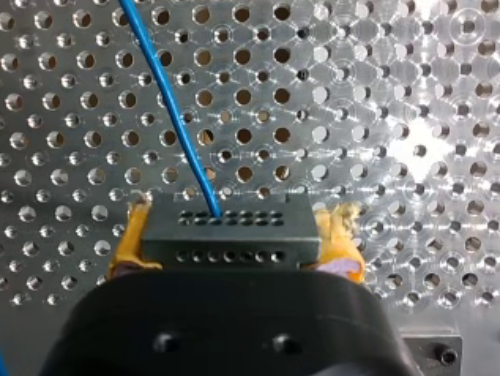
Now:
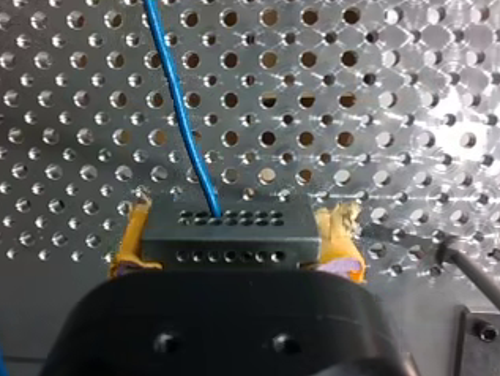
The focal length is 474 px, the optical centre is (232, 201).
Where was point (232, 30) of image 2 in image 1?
[128, 71]
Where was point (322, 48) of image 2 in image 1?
[216, 87]
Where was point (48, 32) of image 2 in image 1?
out of view
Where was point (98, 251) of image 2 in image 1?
[6, 294]
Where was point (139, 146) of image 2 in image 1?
[42, 186]
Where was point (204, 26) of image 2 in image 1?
[100, 67]
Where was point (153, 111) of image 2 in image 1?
[55, 151]
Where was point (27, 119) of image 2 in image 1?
out of view
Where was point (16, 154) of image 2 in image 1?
out of view
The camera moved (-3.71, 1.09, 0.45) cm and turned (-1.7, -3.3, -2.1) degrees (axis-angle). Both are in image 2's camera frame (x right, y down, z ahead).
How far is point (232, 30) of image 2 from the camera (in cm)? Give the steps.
Same point in image 1: (128, 71)
Lens distortion: small
Without the rotation = (128, 71) rotated by (1.7, 3.3, 2.1) degrees = (161, 54)
Parallax in x = 161 - 232 = -71 px
Pixels from centre = 161 - 232 = -71 px
Depth = (focal length · move right - pixels from centre · move ahead) / parallax = (474 · (-3.71) - (-71) · 0.45) / (-71) = (-1758.54 - (-31.95)) / (-71) = -1726.59 / (-71) = 24.3 cm
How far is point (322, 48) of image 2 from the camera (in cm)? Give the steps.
Same point in image 1: (216, 87)
Lens distortion: small
Without the rotation = (216, 87) rotated by (1.7, 3.3, 2.1) degrees = (248, 72)
Parallax in x = 248 - 322 = -74 px
Pixels from centre = 248 - 232 = 16 px
Depth = (focal length · move right - pixels from centre · move ahead) / parallax = (474 · (-3.71) - 16 · 0.45) / (-74) = (-1758.54 - 7.2) / (-74) = -1765.74 / (-74) = 23.9 cm
